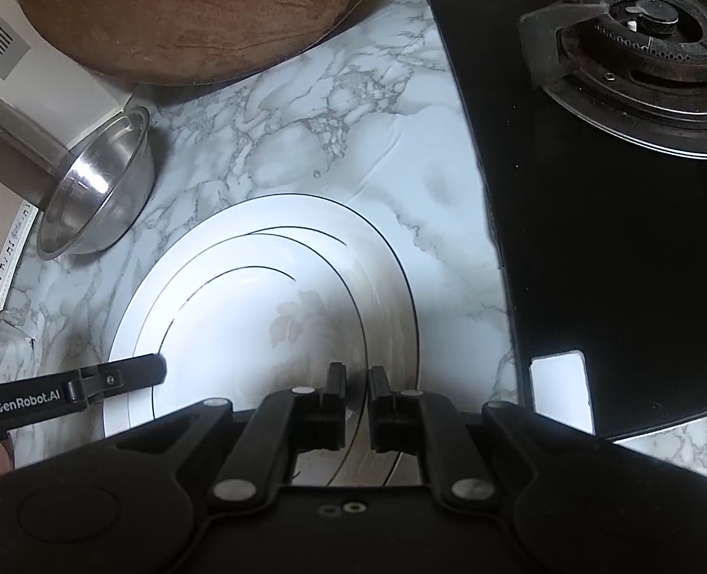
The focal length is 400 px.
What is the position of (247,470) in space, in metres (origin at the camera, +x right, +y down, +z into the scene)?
(-0.018, 0.032, 0.063)

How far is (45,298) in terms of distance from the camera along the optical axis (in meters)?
0.390

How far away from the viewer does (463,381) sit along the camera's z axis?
0.177 meters

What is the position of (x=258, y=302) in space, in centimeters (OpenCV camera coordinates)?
(-4.7, 0.8, 19.7)

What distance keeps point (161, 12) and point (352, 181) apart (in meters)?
0.271

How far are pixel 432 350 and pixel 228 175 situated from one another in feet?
0.742

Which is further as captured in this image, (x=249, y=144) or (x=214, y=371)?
(x=249, y=144)

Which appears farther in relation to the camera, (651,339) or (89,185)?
(89,185)

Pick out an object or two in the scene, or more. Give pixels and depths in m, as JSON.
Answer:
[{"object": "stove", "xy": [636, 213], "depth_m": 0.165}]

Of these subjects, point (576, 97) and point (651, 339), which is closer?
point (651, 339)

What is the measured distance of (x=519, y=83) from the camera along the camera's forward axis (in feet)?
0.759

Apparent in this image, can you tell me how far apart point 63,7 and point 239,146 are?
0.841 feet

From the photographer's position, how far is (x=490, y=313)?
0.609ft

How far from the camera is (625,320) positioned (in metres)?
0.149

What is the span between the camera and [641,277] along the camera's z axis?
15.3cm

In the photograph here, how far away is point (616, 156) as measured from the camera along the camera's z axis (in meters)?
0.181

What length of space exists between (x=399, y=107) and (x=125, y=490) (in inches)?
11.12

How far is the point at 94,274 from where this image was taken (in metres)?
0.351
